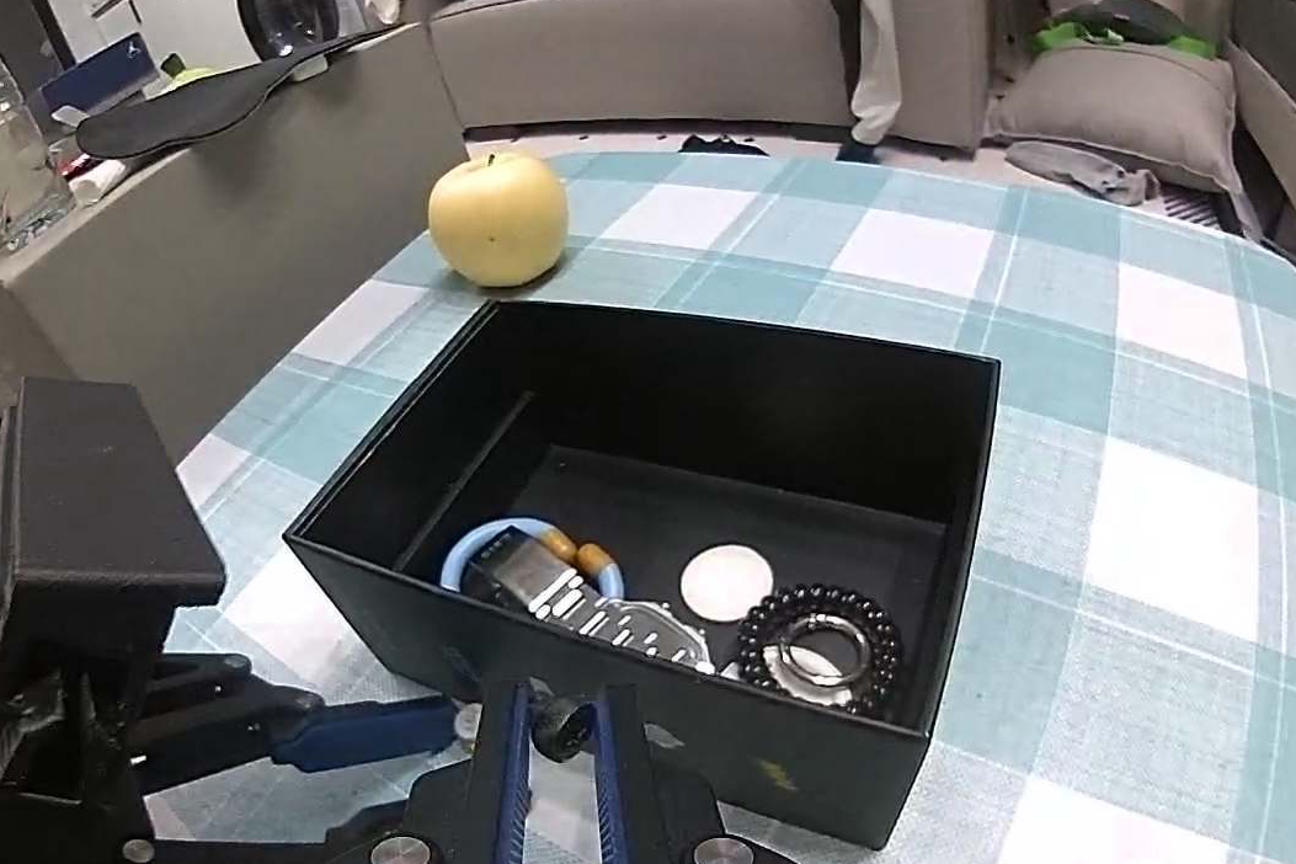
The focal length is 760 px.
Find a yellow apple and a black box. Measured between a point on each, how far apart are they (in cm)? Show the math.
Yellow apple: pixel (495, 211), depth ≈ 36.2 cm
Black box: pixel (660, 438), depth ≈ 27.3 cm
Offset in the image plane ≈ 14.3 cm
Depth offset = 36.2 − 27.3 = 8.9 cm
Distance = √(offset in the image plane² + depth offset²) = √(14.3² + 8.9²) = 16.8 cm
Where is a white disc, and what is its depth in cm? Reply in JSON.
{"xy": [728, 582], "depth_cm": 24.0}
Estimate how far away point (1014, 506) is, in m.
0.23
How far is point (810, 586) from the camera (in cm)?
22.5
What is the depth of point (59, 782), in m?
0.09
